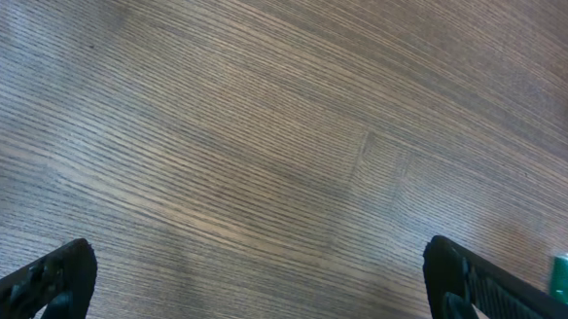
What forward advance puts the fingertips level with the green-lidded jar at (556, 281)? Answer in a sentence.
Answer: Ignoring sideways offset, the green-lidded jar at (556, 281) is ahead of the fingertips along the gripper's axis by 105 mm.
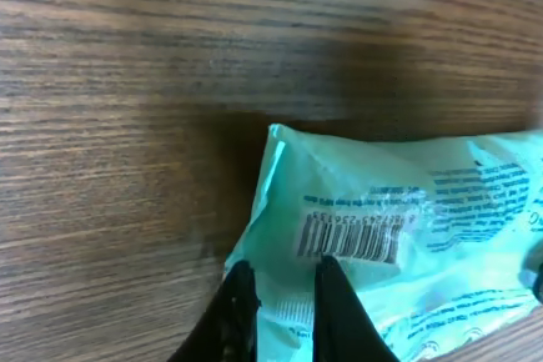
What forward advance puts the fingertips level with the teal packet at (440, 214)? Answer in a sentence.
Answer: Ignoring sideways offset, the teal packet at (440, 214) is ahead of the fingertips along the gripper's axis by 17 mm.
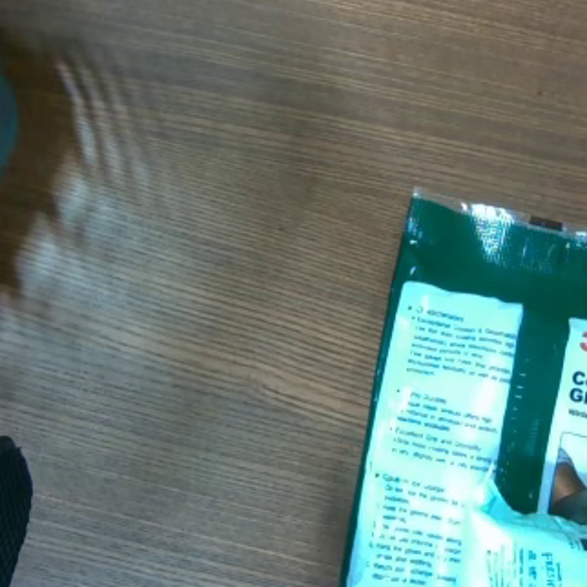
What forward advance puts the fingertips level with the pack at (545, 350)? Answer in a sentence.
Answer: Ignoring sideways offset, the pack at (545, 350) is ahead of the fingertips along the gripper's axis by 132 mm.
